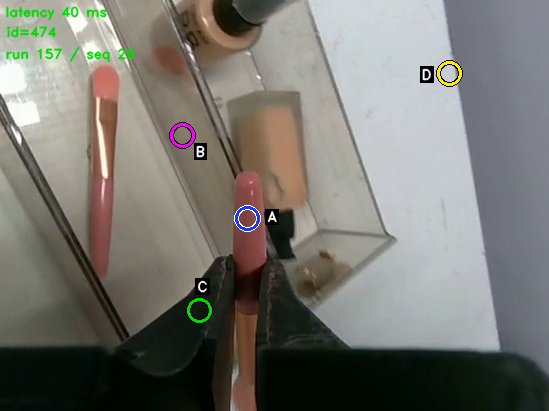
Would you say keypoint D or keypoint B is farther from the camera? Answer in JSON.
{"result": "keypoint D"}
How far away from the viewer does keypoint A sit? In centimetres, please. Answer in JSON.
{"result_cm": 13.2}
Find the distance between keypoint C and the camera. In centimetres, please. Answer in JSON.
{"result_cm": 9.8}
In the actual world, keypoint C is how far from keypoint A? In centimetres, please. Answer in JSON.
{"result_cm": 3.9}
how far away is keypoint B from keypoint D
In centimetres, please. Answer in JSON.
{"result_cm": 27.6}
